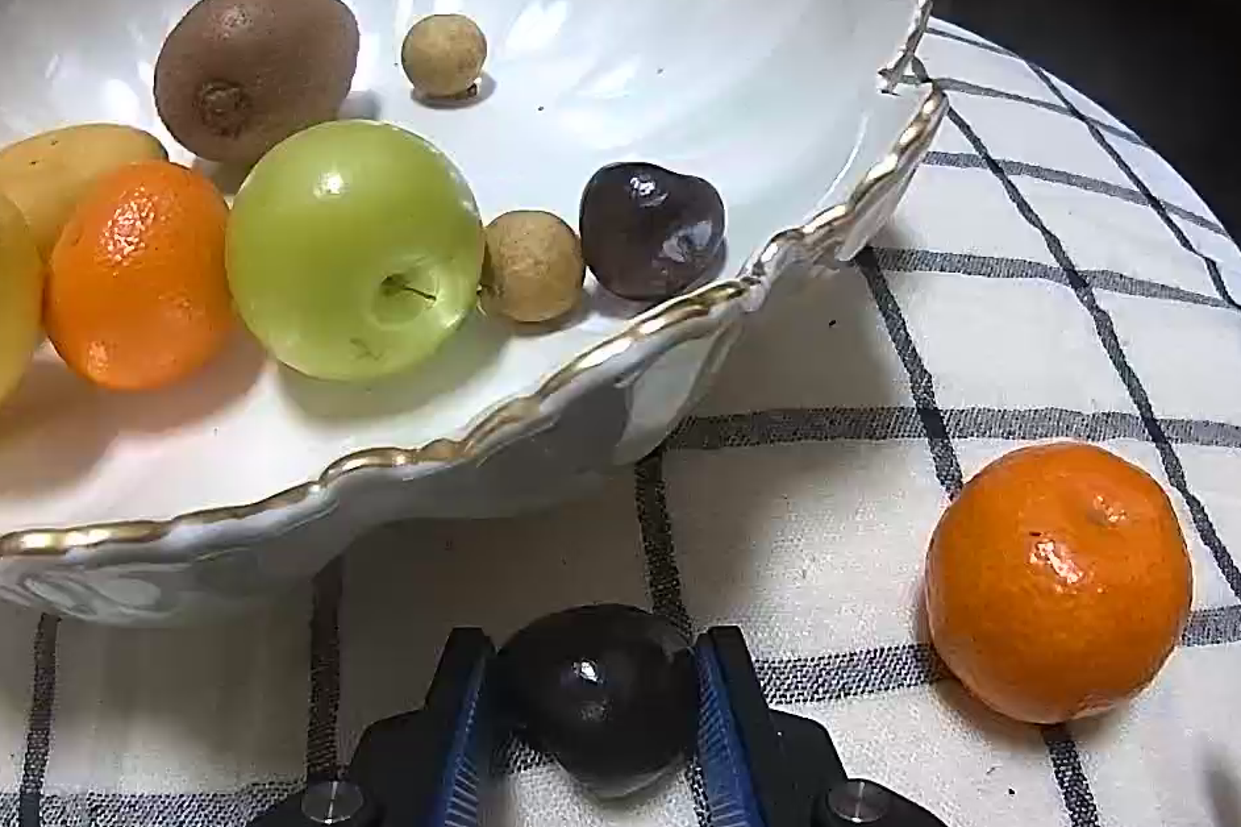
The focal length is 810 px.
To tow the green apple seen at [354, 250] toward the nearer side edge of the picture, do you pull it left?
yes

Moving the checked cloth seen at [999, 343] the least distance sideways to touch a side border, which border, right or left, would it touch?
right

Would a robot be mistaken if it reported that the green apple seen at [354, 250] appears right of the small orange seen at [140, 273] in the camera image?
no

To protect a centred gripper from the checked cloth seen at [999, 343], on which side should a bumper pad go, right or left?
right

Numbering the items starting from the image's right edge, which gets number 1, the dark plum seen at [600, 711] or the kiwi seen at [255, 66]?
the dark plum

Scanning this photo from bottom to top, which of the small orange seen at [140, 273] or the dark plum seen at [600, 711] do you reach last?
the small orange

